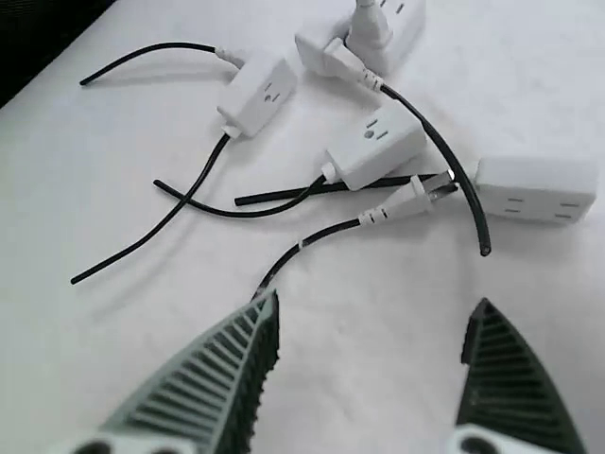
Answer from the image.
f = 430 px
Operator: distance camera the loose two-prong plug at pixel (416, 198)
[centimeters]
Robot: 20.1 centimeters or so.
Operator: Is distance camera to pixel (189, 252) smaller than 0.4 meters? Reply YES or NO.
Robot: YES
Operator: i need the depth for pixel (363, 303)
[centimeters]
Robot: Approximately 20.7 centimeters.
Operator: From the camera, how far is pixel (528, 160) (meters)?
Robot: About 0.184 meters from the camera.
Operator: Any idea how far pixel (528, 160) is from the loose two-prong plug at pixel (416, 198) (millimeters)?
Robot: ~48 millimeters
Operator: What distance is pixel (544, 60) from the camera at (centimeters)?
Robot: 20.6 centimeters from the camera.
